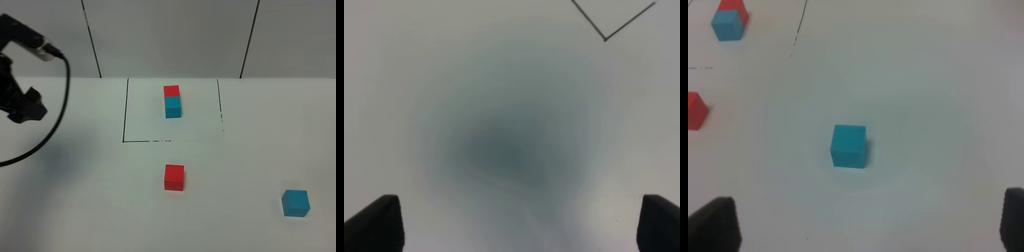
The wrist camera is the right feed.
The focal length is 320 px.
camera to the cyan cube at pixel 849,146 distance pls
38.5 cm or so.

camera to pixel 1007,186 distance pls
38.9 cm or so.

camera to pixel 821,95 distance pls
49.3 cm or so.

camera to pixel 967,67 distance pls
52.5 cm or so.

camera to pixel 788,70 distance pls
53.3 cm or so.

camera to pixel 800,83 distance pls
51.2 cm or so.

Checking: how far is pixel 918,12 from my camera right now?
It's about 62.7 cm away.

camera to pixel 907,56 distance pls
Pixel 907,56 sits about 54.7 cm away.

